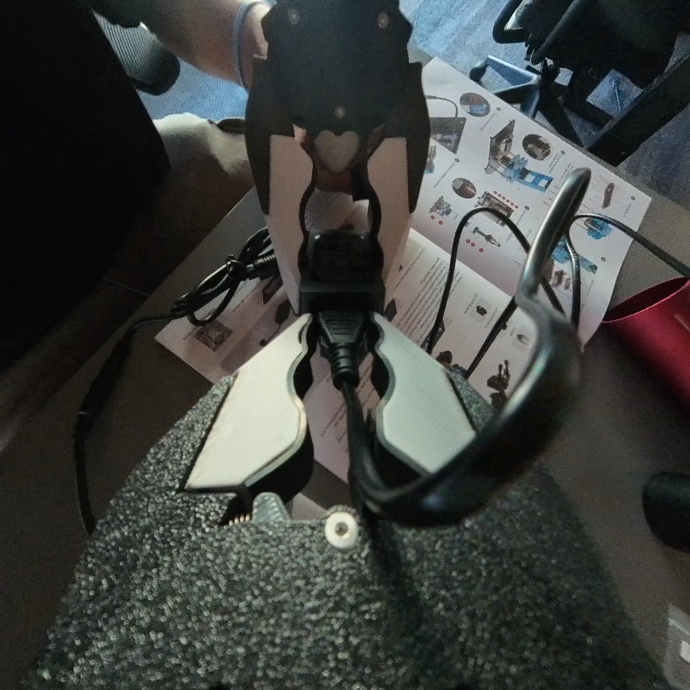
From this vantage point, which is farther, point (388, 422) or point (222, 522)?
point (388, 422)

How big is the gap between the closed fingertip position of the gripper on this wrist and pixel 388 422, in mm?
84

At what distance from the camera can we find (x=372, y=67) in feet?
0.489

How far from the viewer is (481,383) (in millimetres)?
236

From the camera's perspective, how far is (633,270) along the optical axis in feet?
0.937

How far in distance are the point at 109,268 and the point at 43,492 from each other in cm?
24.4

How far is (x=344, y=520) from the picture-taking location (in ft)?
0.175

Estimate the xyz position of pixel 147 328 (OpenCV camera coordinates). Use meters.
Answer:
(-0.146, -0.012, 0.214)

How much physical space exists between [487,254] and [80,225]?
391 millimetres

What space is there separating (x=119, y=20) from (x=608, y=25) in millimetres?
1204

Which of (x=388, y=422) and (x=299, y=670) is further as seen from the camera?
(x=388, y=422)

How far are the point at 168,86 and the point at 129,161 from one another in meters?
0.155

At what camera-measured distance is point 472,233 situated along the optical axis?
26.8cm

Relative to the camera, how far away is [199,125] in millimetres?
382

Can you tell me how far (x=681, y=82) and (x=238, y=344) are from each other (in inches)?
35.76

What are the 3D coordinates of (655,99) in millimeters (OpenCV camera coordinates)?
(607, -480, 566)

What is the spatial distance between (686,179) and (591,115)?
21.56 inches

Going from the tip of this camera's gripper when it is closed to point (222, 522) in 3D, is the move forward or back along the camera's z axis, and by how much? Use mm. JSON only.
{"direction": "back", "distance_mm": 96}

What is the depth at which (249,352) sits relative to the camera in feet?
0.719

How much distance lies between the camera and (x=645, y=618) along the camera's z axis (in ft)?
0.677

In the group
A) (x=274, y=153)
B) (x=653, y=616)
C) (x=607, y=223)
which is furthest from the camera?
(x=607, y=223)

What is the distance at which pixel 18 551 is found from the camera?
17.2cm

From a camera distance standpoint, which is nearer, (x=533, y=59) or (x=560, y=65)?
(x=533, y=59)

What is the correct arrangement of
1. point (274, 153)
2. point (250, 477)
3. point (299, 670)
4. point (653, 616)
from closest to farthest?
point (299, 670) < point (250, 477) < point (274, 153) < point (653, 616)

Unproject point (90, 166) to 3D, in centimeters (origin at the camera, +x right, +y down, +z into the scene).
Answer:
(-23.7, -16.6, 26.9)

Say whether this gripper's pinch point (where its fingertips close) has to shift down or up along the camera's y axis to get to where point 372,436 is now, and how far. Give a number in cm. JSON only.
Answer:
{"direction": "down", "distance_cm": 4.2}

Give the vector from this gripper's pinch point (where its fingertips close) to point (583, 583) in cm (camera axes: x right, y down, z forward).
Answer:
(4.1, 5.5, -10.4)
